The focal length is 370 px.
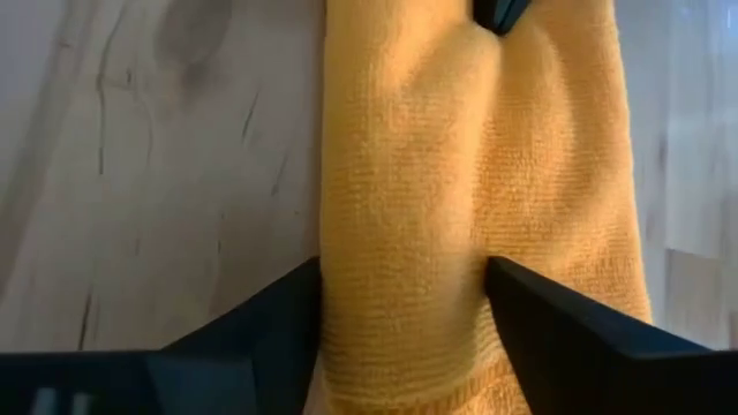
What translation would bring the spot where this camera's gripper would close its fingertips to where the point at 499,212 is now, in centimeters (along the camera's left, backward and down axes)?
(-2.7, -0.2, -1.7)

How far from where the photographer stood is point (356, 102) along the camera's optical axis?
99 millimetres

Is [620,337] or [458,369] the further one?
[458,369]

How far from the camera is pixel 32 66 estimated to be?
0.088m

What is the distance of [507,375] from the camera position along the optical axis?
0.350 ft

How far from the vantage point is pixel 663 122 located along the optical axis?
0.547 ft

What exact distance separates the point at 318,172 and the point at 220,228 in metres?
0.031

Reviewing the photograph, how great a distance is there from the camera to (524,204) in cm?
11.4

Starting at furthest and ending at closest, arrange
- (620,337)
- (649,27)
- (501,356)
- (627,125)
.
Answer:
(649,27), (627,125), (501,356), (620,337)

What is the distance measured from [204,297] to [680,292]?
0.186 metres

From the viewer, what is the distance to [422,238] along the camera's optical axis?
0.096m

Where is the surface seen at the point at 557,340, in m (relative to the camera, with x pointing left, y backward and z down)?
(-0.036, -0.072, 0.026)

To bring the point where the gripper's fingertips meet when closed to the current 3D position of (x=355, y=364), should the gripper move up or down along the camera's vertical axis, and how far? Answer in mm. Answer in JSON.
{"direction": "down", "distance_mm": 19}

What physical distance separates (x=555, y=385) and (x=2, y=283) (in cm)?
12.0

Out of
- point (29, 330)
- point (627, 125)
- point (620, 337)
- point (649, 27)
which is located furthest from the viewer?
point (649, 27)

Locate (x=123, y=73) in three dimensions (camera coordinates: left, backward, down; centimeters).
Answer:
(6.3, -9.4, -3.5)

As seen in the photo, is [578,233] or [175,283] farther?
[578,233]

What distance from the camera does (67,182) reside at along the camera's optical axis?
3.46 inches

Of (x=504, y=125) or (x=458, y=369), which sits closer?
(x=458, y=369)

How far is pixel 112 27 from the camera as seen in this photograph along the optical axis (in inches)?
3.73

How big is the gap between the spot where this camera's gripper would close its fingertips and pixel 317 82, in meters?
0.063

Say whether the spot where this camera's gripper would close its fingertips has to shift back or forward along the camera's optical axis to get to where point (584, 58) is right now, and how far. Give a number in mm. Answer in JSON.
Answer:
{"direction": "forward", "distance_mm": 20}

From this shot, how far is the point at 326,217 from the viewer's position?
0.322 feet

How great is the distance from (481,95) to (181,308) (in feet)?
0.340

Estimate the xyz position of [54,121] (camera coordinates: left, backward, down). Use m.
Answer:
(0.076, -0.088, -0.021)

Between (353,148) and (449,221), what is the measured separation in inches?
1.25

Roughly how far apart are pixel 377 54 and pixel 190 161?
57mm
